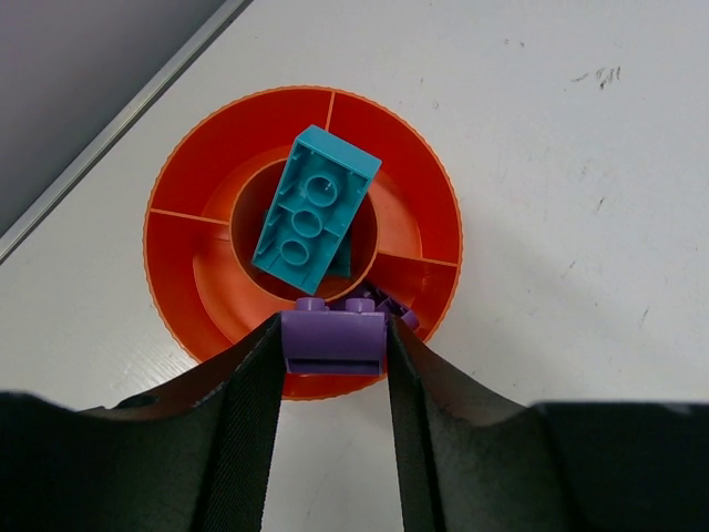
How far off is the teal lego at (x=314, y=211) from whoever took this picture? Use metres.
0.169
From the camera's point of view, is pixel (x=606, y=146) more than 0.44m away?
Nope
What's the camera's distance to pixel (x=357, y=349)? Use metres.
0.142
